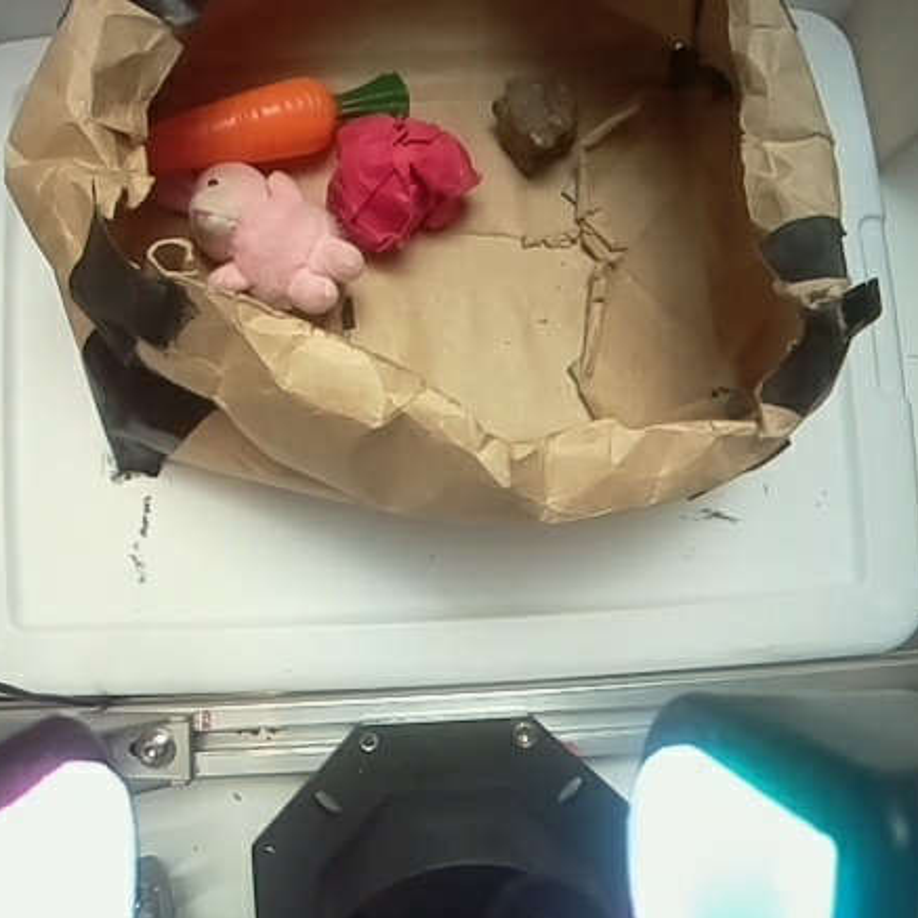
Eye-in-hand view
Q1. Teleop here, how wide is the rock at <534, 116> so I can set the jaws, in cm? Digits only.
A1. 3.5

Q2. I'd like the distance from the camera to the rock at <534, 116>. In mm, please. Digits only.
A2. 277

